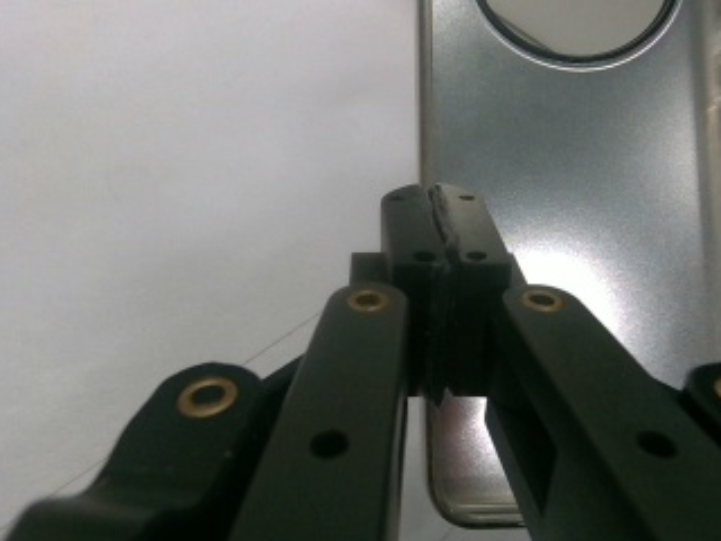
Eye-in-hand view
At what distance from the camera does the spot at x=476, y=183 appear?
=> Estimated at 13.0 centimetres.
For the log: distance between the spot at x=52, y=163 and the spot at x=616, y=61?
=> Close to 23.8 centimetres.
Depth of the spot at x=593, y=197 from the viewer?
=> The camera is 12.7 centimetres from the spot at x=593, y=197.
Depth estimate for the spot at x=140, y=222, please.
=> Depth: 22.2 centimetres.
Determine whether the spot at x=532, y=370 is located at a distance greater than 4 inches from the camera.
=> No.
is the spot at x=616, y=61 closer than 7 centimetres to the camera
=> No.
